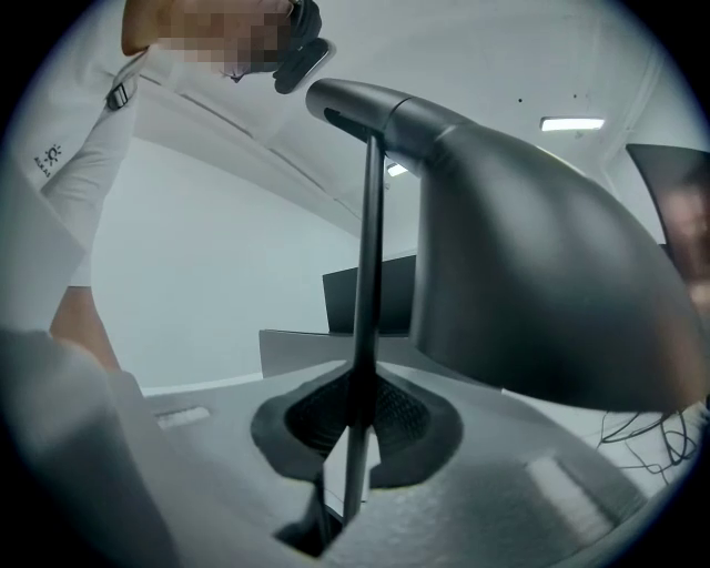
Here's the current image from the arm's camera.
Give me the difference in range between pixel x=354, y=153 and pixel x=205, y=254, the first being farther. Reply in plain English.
Depth difference is 1.14 m.

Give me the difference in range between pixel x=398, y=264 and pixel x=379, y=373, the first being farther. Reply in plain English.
Depth difference is 0.43 m.

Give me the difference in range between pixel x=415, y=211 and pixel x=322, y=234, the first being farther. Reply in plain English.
Depth difference is 0.70 m.

